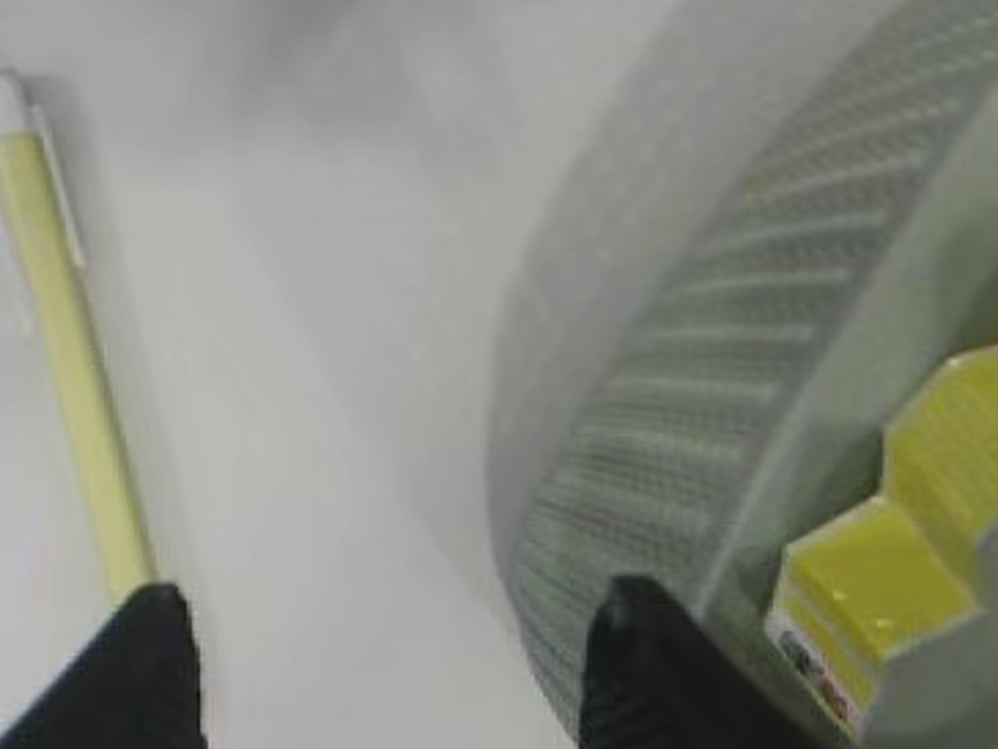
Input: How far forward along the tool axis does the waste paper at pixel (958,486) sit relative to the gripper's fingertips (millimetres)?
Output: 164 mm
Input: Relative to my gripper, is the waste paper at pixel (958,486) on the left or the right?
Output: right
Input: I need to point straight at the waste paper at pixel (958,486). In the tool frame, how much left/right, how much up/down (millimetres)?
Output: 133 mm right / 86 mm down
